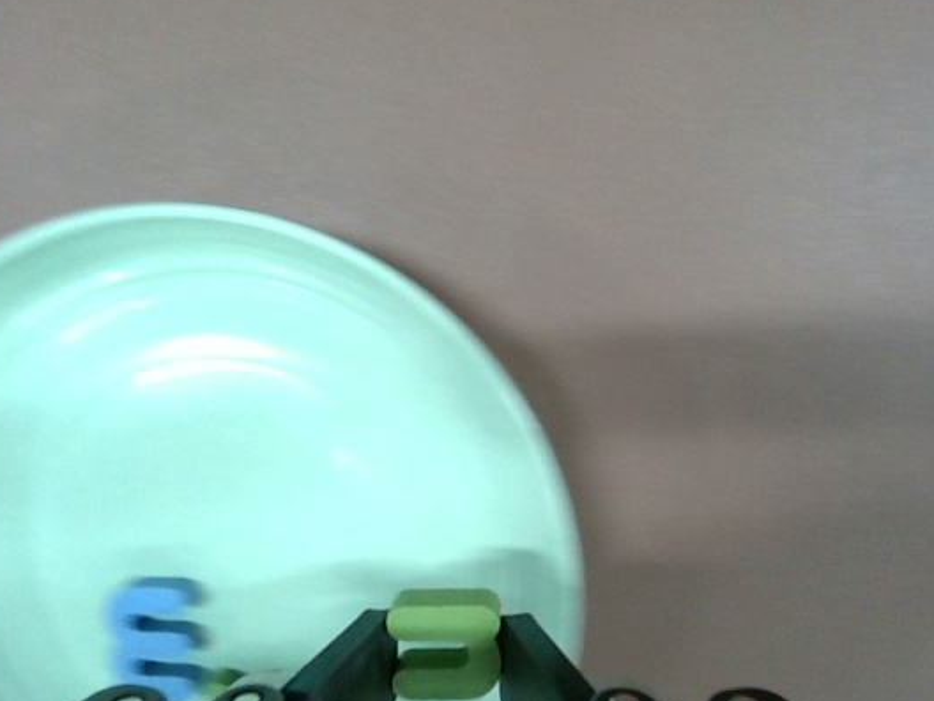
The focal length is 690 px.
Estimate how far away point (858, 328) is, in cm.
18.9
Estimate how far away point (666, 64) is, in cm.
18.1
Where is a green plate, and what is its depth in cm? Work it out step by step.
Pixel: (199, 395)
Edges: (142, 207), (248, 667)
Apparent size = √((248 - 142)² + (667 - 207)²) = 472 px
Physical size ≈ 13.3 cm
Depth = focal length · physical size / apparent size = 690 · 13.3 / 472 = 19.4 cm
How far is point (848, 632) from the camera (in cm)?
20.0
